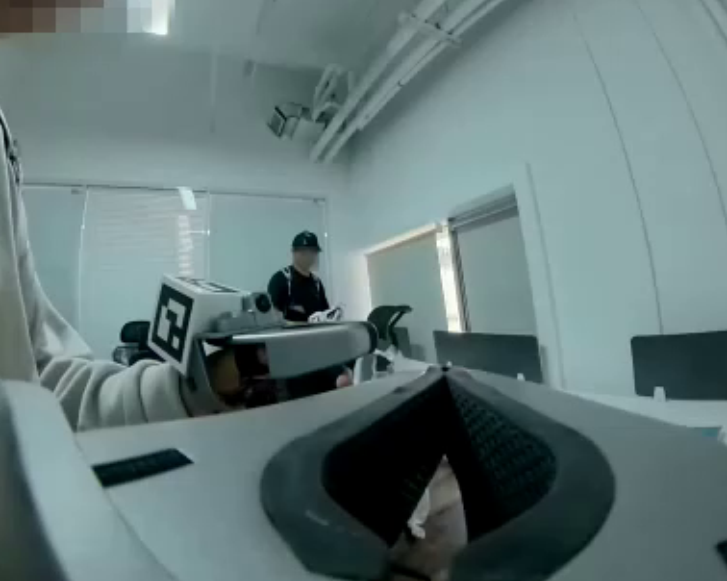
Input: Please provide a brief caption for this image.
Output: Gripper-camera view of an office-like room
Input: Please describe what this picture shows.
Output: The picture shows a pale room seen past dark gripper jaws, with a sleeved arm beside a device bearing a black-and-white square marker and a person in a black cap standing in the background.
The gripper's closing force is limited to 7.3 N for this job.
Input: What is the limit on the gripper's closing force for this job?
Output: The closing force is limited to 7.3 N.
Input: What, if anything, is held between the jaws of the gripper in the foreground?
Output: The gripper does not appear to be holding anything between its jaws.
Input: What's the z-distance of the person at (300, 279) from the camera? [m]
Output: About 1.92 m from the camera.
